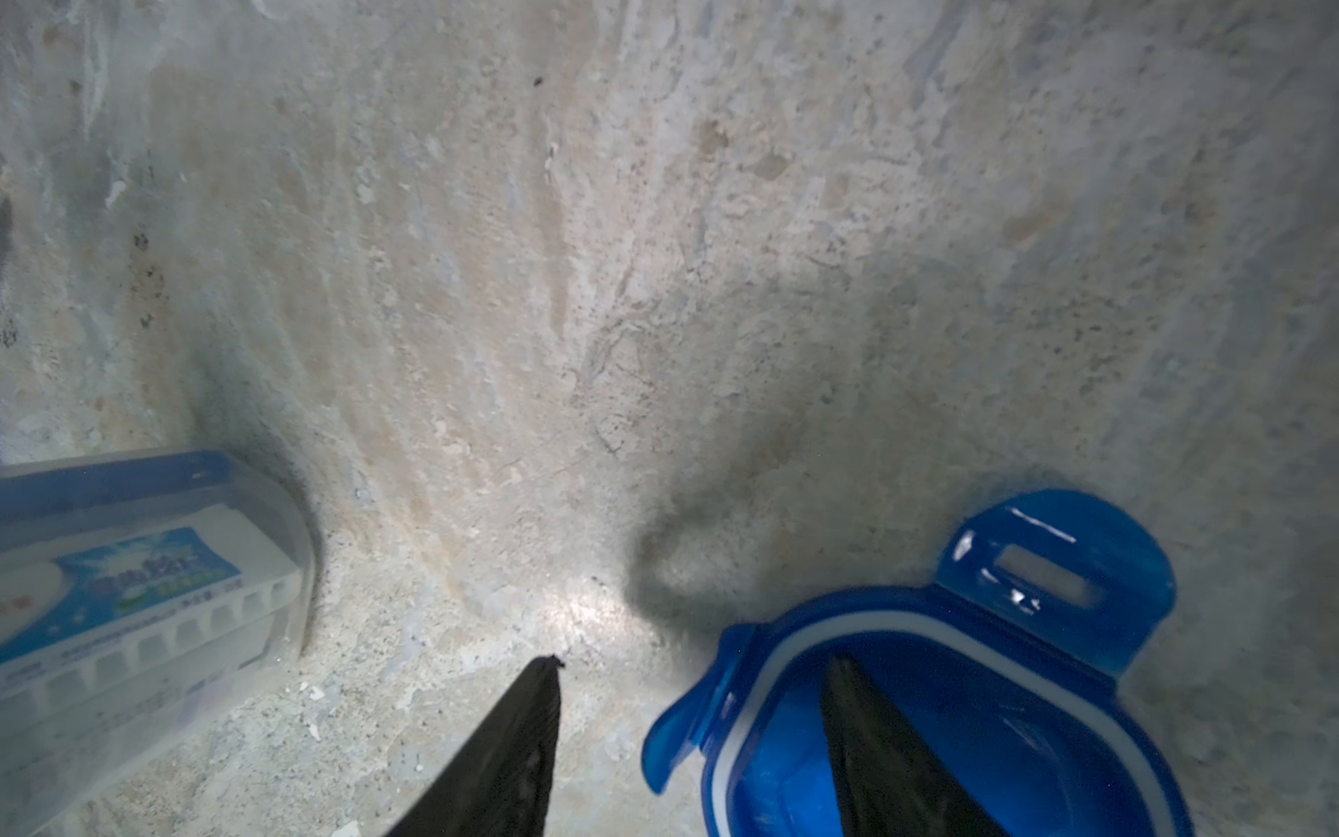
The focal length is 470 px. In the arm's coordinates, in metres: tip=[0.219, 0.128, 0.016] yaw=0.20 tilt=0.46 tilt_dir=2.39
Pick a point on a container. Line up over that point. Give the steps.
Container: at (997, 652)
Where the gripper would land: (703, 637)
Gap right in the image: about 0.058 m
Gap up in the image: about 0.010 m, after correcting for the viewing angle (in raw pixels, the point is below the landing spot)
Image right, in the arm's axes = (cos(yaw), sin(yaw)) = (cos(0.20), sin(0.20)) = (0.980, 0.199)
Image up, in the arm's axes = (-sin(yaw), cos(yaw)) = (-0.199, 0.980)
Move = gap right * image right + gap up * image up = 0.058 * (0.980, 0.199) + 0.010 * (-0.199, 0.980) = (0.055, 0.021) m
New position = tip + move = (0.219, 0.128) + (0.055, 0.021) = (0.274, 0.149) m
Distance to move = sqrt(0.055^2 + 0.021^2) = 0.059 m
Lined up already (within 0.02 m)? 0.059 >= 0.02, so no
